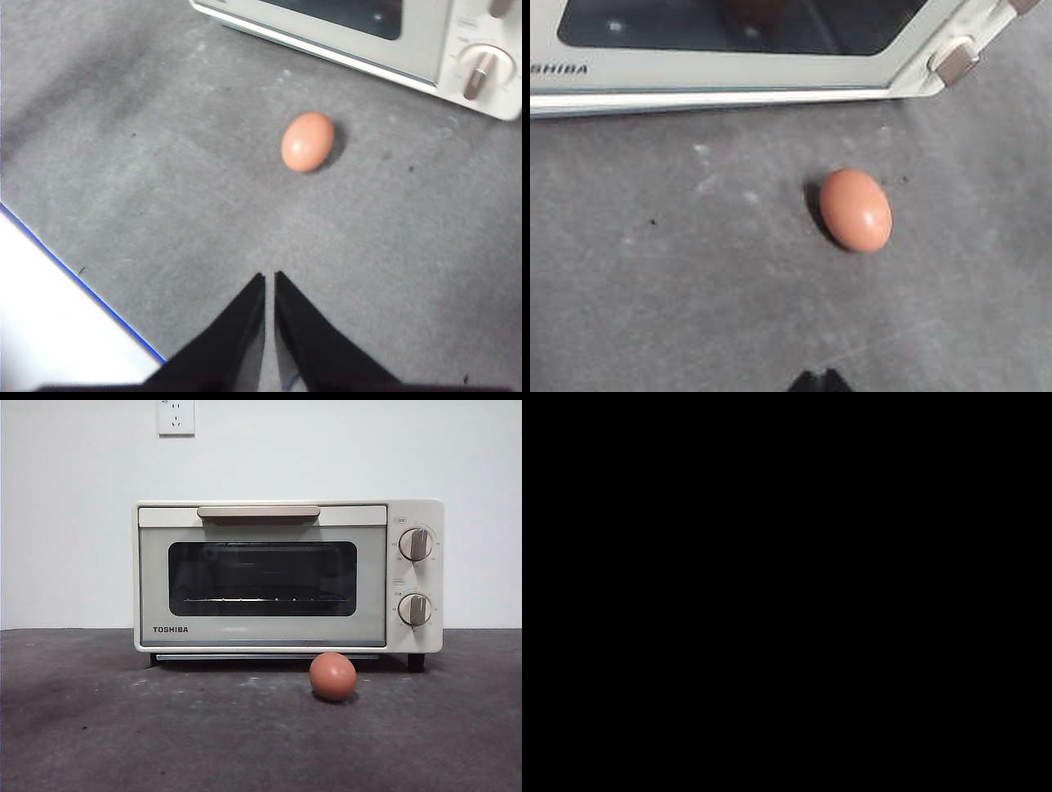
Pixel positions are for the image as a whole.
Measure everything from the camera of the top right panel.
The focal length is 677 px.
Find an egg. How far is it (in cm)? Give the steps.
Pixel: (855, 209)
Edges: (855, 169), (855, 252)
Span in pixels = 252 - 169 = 83 px
True span: about 5.5 cm
Depth = focal length * true span / span in pixels = 677 * 5.5 / 83 = 44.9 cm
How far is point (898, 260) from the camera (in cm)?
47.7
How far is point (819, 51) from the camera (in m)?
0.43
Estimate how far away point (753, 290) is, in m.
0.40
